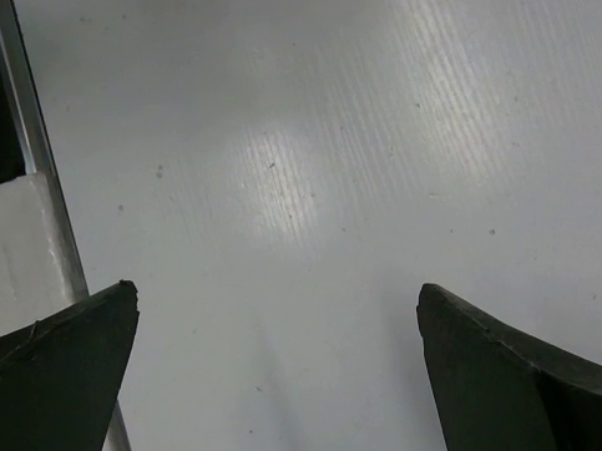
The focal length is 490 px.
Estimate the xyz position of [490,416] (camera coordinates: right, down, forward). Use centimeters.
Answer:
(3.6, 3.7, 9.3)

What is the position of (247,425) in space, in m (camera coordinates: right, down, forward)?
(-0.036, 0.134, 0.325)

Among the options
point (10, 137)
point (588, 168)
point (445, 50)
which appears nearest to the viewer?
point (588, 168)

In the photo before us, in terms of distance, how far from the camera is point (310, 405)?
0.313 m

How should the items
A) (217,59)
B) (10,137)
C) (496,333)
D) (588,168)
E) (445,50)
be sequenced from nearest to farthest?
(496,333) → (588,168) → (445,50) → (217,59) → (10,137)

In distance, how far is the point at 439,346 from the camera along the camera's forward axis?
0.126 m

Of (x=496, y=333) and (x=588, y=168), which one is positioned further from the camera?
(x=588, y=168)

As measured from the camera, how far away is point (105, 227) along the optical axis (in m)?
0.356

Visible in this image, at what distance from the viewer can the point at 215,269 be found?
33.2 cm

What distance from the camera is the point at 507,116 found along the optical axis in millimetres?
285

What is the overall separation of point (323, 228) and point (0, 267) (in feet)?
0.846

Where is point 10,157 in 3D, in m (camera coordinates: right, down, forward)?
(-0.220, -0.052, 0.366)

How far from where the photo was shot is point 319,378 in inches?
12.28

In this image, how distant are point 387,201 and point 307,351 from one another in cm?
10.9

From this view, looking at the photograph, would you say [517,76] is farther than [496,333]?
Yes

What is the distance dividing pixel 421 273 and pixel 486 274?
0.121 ft

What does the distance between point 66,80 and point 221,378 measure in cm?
24.9

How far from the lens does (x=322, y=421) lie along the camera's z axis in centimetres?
31.1

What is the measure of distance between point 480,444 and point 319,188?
0.227 m

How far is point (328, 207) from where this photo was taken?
31.3 centimetres

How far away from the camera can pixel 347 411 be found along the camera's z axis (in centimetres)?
30.7

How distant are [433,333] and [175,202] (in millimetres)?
247

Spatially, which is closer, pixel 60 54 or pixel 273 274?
pixel 273 274
